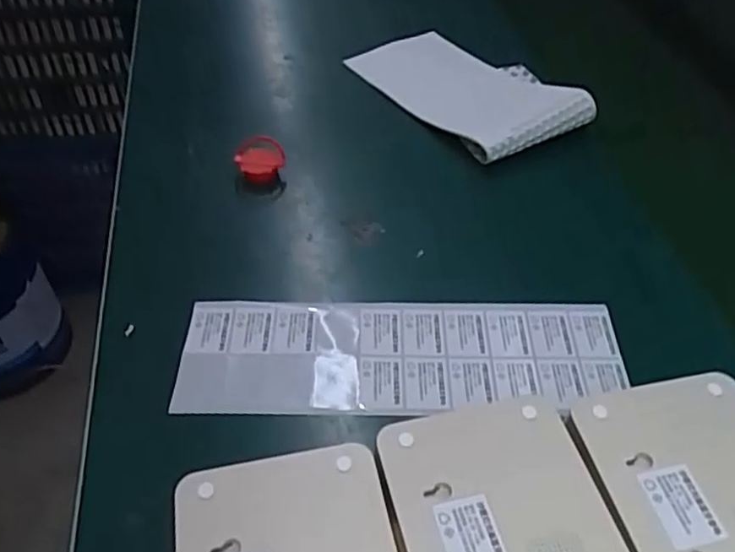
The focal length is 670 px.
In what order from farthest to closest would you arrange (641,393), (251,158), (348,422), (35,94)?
(35,94), (251,158), (348,422), (641,393)

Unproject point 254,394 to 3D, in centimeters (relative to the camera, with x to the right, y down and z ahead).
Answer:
(-7.2, 7.6, 42.7)

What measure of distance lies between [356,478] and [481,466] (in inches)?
5.15

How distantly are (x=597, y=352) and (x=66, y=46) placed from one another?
0.94 m

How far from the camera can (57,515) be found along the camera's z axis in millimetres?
1069

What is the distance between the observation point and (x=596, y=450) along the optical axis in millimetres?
354

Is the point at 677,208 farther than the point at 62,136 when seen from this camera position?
No

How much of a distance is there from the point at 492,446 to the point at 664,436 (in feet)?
0.30

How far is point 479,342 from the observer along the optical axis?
46.3cm

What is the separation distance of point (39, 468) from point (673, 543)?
3.391 ft

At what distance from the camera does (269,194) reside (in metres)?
0.58

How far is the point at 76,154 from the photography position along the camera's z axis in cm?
115.7

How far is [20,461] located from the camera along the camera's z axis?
1.09m

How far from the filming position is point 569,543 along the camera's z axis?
319mm

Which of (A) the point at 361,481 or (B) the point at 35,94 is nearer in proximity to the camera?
(A) the point at 361,481

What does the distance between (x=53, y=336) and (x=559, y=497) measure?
3.652ft

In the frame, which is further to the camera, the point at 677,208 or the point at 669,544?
the point at 677,208

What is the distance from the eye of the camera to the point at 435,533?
1.062ft

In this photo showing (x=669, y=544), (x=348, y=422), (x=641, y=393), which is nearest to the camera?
(x=669, y=544)

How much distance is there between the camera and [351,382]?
442mm

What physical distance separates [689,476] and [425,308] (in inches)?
8.05

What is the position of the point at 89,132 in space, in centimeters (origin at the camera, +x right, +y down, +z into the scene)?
(-47.3, -24.3, 113.5)

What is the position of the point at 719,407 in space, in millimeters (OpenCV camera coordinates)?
(194, 73, 369)
